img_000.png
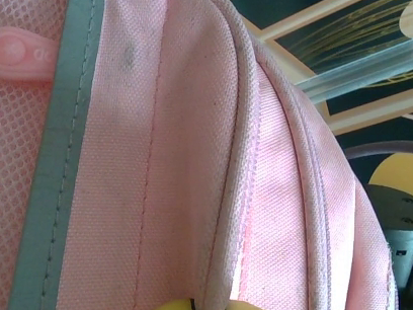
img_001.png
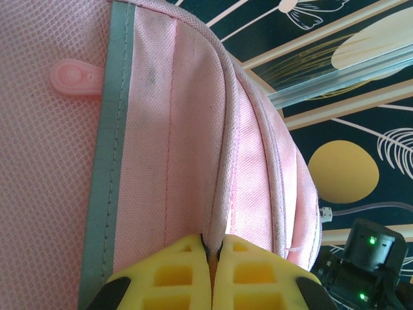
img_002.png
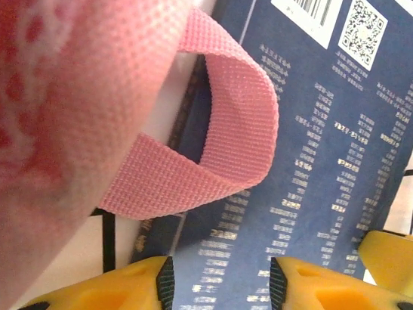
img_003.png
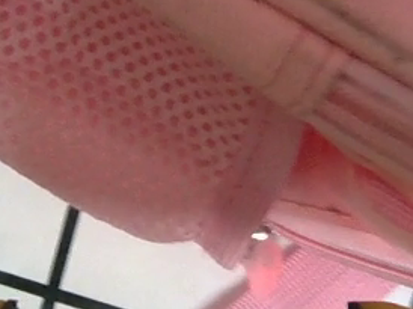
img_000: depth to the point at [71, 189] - 113 millimeters
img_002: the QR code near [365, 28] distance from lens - 129 millimeters
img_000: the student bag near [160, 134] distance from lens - 125 millimeters
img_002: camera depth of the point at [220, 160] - 99 millimeters
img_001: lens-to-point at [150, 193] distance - 103 millimeters
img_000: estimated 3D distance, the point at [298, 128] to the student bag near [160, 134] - 46 millimeters
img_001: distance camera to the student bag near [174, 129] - 113 millimeters
